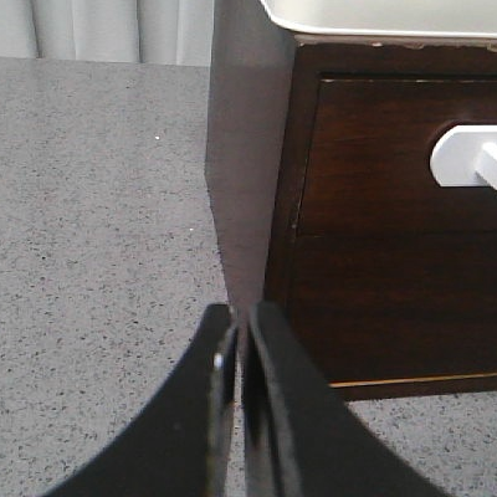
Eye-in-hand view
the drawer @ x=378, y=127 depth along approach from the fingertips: 152 mm
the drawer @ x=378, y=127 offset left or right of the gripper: right by 59 mm
